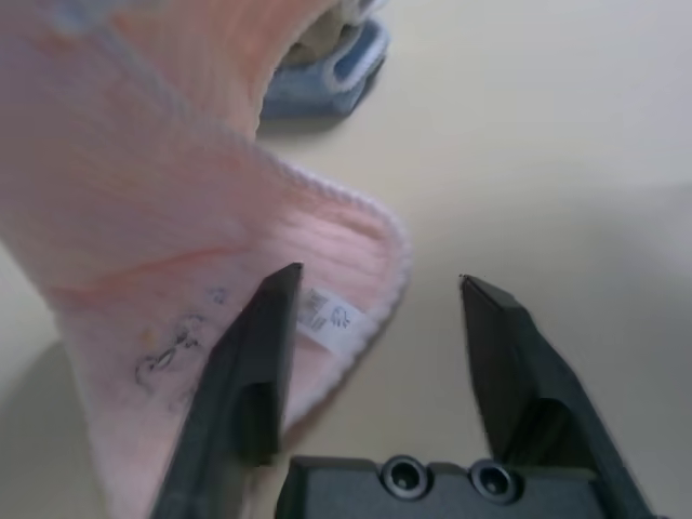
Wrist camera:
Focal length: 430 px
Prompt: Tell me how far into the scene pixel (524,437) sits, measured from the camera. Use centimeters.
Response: Roughly 8.7 centimeters from the viewpoint.

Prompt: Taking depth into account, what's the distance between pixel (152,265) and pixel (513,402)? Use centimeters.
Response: About 14.7 centimeters, straight-line.

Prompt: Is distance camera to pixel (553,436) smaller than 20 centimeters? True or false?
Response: true

